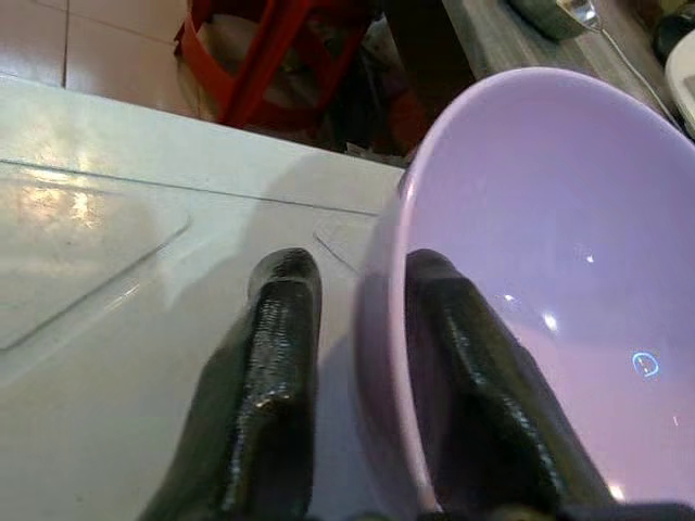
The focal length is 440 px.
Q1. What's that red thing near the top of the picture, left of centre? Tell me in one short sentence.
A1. It looks like a red plastic stool standing on the floor.

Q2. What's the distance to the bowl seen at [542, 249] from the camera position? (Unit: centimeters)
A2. 15.1 centimeters

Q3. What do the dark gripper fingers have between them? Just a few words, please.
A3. The rim of a purple bowl

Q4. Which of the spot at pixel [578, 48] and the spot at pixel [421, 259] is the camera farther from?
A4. the spot at pixel [578, 48]

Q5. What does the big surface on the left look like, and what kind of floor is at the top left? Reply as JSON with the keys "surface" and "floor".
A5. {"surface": "shiny white with thin grooves or lines", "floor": "light-coloured tiles"}

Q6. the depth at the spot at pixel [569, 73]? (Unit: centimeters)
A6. 11.5 centimeters

